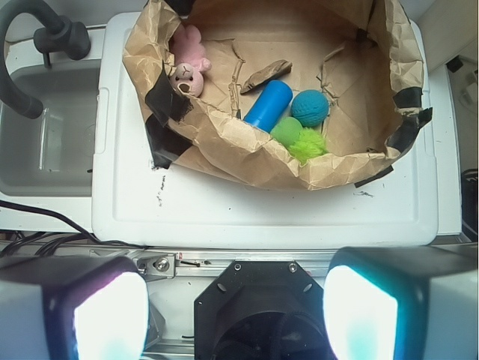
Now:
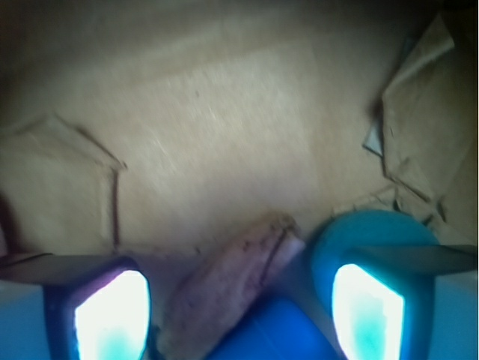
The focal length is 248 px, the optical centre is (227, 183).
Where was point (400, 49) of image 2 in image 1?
[336, 52]
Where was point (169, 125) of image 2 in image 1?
[252, 55]
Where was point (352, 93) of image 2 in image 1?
[315, 62]
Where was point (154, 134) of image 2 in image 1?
[246, 56]
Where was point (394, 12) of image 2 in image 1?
[338, 40]
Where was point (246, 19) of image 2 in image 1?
[287, 30]
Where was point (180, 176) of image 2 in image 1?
[251, 72]
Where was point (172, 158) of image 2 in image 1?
[250, 65]
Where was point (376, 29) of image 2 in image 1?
[329, 44]
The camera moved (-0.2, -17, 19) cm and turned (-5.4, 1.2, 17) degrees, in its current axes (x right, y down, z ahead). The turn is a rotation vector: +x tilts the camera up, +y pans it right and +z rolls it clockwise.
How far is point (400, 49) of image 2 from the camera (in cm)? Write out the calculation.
In image 1: (336, 52)
Lens distortion: too large to triangulate
Depth by eye ≈ 10.3 cm
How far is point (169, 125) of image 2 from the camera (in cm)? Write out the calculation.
In image 1: (252, 55)
Lens distortion: small
With the camera's turn undone = (252, 55) rotated by (5.4, -1.2, -17) degrees = (204, 23)
Disparity in y = 23 - 125 = -102 px
Pixels from centre = 23 - 183 = -160 px
Depth = (focal length · move down - pixels from centre · move ahead) / disparity = (248 · (-17) - (-160) · 19) / (-102) = (-4216 - (-3040)) / (-102) = -1176 / (-102) = 11.5 cm
